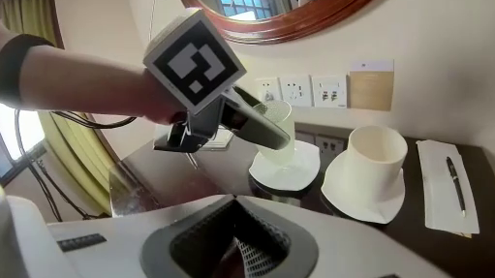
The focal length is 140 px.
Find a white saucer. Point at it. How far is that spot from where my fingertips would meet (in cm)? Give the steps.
Where the fingertips would meet: pixel (225, 188), depth ≈ 10.7 cm
White saucer: pixel (293, 176), depth ≈ 25.6 cm
Forward = object depth - fingertip depth = 25.6 - 10.7 = 14.9 cm
Right of the fingertips ≈ 12.1 cm
Down from the fingertips ≈ 5.5 cm
Total distance = sqrt(forward^2 + right^2 + down^2) = sqrt(14.9^2 + 12.1^2 + 5.5^2) = 20.0 cm
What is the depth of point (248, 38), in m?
0.39
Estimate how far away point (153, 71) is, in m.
0.10
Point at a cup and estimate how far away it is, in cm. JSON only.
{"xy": [278, 110], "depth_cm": 23.7}
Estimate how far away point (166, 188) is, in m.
0.34
